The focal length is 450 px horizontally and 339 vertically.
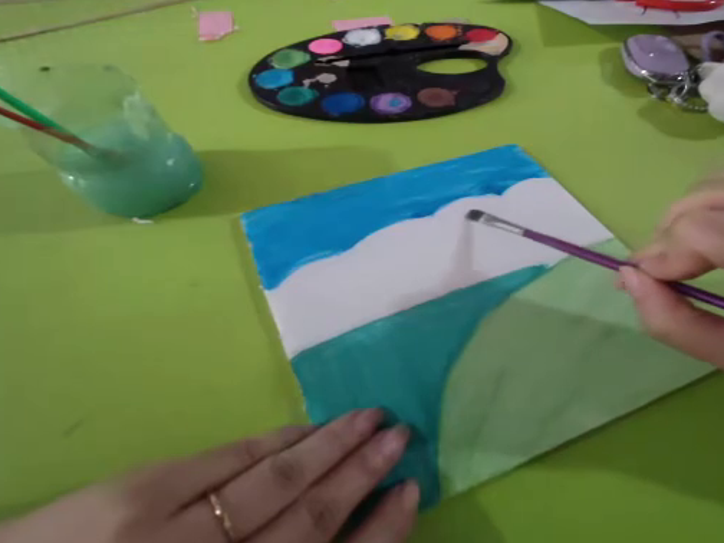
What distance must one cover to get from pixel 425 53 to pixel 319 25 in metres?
0.107

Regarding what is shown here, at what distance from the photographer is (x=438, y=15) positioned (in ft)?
1.139

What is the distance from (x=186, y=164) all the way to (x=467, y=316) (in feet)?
0.612

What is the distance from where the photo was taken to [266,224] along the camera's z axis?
248mm

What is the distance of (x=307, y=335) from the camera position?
8.62 inches

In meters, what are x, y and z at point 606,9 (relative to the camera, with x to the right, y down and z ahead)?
(0.227, -0.315, 0.341)

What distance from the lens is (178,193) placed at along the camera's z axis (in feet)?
0.842

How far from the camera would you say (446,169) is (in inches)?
10.26

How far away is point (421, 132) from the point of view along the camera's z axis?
0.915 feet

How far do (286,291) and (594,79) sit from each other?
305 mm

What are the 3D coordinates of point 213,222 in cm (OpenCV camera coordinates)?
(-8.4, -3.7, 25.5)

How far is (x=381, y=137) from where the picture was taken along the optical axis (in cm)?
27.9

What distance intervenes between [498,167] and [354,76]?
0.149m

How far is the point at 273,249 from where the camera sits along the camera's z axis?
0.788 feet

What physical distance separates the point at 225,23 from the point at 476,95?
0.810ft

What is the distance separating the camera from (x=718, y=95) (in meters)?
0.255

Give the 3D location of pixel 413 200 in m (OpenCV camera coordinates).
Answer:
(0.029, -0.053, 0.249)
